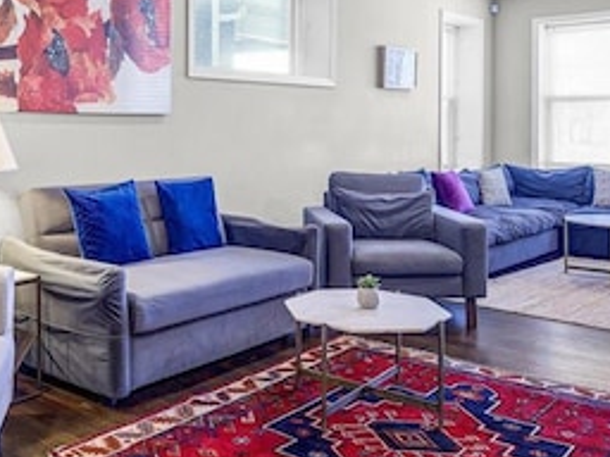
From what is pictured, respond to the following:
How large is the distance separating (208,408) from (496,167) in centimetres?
498

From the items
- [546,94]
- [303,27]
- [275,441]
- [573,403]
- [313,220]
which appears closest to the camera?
[275,441]

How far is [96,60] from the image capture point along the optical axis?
12.5ft

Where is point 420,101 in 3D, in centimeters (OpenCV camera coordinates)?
(103, -119, 687)

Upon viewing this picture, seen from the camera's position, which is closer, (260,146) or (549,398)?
(549,398)

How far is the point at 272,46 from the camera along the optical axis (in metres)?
5.42

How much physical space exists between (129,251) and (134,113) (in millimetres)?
912

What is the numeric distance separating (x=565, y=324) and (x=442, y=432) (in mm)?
1962

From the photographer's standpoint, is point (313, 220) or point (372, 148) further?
point (372, 148)

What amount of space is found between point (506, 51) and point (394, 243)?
166 inches

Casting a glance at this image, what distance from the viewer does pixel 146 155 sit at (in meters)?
4.22

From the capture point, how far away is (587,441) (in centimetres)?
292

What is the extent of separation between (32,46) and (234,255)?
1510 millimetres

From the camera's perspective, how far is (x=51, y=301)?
3.17 metres

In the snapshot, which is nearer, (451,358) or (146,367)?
(146,367)

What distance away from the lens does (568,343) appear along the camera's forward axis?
166 inches

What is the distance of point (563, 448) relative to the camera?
285 cm

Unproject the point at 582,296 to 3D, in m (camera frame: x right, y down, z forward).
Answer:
(1.85, 0.44, 5.34)

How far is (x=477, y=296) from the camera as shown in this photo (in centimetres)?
456

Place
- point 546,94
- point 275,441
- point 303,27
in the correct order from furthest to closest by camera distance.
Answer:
point 546,94 > point 303,27 > point 275,441

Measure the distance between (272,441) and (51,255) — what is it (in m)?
1.26

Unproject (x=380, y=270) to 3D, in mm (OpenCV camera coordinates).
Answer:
(415, 230, 4414)

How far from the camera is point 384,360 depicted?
12.4 ft
